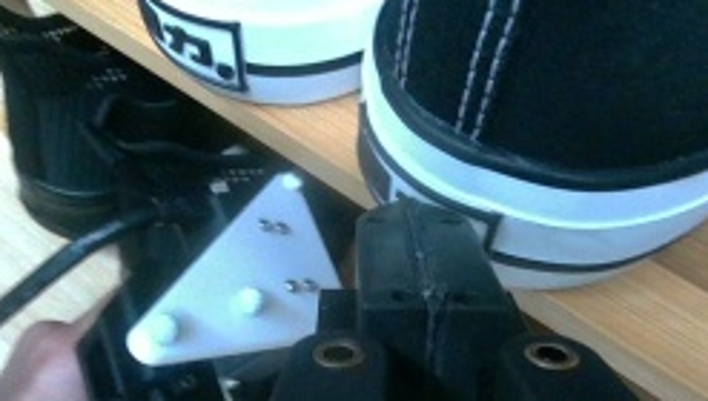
Q: In this picture, how far from the camera is the spot at (130,116)? A rough figure will do.
A: 24cm
Q: In this picture, how far from the camera is the spot at (643,259)? A rough figure will do.
A: 12cm
Q: In this picture, how far from the camera is the spot at (471,201)? A rough figure will do.
A: 9cm
